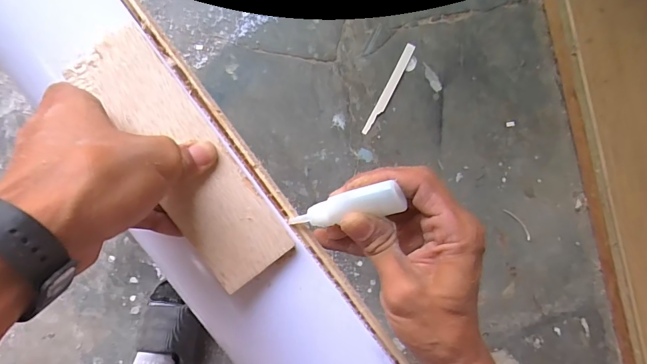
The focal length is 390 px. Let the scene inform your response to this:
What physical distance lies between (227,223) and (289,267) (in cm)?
5.4

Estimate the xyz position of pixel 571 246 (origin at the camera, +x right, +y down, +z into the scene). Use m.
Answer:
(0.627, 0.162, 0.973)

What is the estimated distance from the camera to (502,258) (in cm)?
97.2

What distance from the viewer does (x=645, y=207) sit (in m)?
0.952

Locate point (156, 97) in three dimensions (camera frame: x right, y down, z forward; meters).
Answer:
(-0.108, -0.055, 0.250)

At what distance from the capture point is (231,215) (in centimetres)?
25.5

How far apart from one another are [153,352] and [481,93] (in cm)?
94.9

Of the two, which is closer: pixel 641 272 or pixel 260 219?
pixel 260 219

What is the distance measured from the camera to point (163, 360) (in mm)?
738

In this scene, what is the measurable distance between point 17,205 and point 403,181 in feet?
0.628

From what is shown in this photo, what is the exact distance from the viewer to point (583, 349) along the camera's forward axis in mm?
997

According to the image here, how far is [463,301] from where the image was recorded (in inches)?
8.99

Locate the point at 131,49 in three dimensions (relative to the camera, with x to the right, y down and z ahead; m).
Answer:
(-0.125, -0.086, 0.250)

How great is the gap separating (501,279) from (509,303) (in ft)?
0.195

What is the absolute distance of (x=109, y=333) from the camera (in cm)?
81.9

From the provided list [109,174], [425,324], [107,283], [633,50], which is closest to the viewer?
[109,174]

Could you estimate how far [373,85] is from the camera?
919mm

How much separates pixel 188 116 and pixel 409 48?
78.6 cm

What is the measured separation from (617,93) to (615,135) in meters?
0.104

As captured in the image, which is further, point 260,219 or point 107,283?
point 107,283

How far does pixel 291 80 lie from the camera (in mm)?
884

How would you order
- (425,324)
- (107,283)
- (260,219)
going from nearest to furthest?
(425,324)
(260,219)
(107,283)
